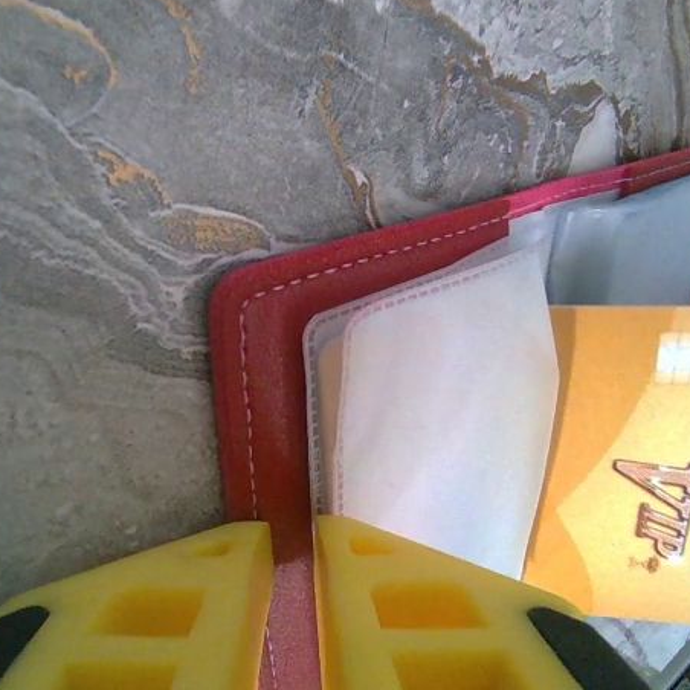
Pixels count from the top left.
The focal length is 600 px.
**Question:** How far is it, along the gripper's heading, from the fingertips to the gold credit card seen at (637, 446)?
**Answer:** 3.0 cm.

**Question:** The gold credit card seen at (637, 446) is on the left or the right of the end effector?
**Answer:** Right.

